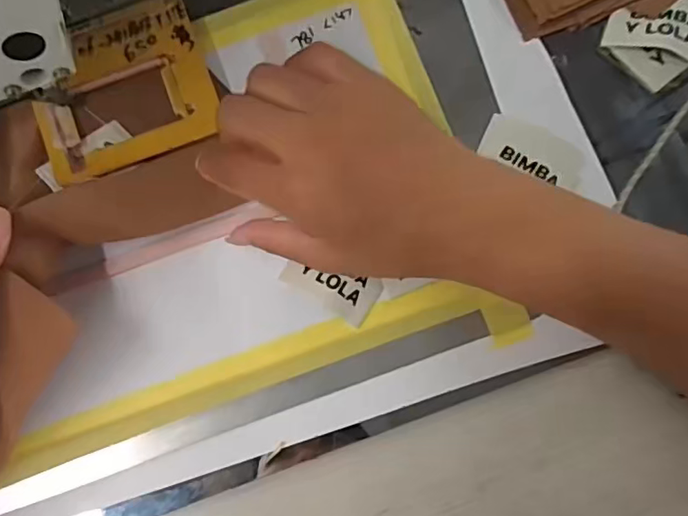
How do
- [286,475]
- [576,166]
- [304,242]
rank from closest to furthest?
[304,242]
[286,475]
[576,166]

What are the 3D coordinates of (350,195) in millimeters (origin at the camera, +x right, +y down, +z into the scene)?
(1, -26, 241)

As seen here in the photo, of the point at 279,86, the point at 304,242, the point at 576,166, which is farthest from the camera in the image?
the point at 576,166

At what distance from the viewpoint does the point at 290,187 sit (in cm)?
24.2

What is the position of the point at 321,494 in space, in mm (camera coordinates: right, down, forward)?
(-15, 141, 309)

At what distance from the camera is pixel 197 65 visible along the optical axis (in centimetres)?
32.7

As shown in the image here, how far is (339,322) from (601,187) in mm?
176

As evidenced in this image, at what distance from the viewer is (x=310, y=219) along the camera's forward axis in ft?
0.800

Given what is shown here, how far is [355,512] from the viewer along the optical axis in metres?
0.308

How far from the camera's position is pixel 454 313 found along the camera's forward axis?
326 millimetres

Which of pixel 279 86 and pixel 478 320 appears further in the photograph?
pixel 478 320

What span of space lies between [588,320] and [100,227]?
10.13 inches

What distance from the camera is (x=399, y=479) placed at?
1.036 ft

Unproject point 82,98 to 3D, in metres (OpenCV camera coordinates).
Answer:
(-0.161, -0.097, 0.316)

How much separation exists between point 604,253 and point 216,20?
26.7 centimetres

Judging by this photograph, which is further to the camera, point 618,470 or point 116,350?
point 618,470

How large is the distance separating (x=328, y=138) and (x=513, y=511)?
0.781 feet

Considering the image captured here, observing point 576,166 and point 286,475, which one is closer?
point 286,475

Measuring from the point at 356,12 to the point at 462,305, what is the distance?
0.199 m

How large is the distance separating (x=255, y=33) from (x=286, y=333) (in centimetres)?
19.6

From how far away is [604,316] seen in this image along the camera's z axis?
26.9cm

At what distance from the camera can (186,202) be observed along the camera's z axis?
1.055 feet

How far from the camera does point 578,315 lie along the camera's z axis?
0.892ft
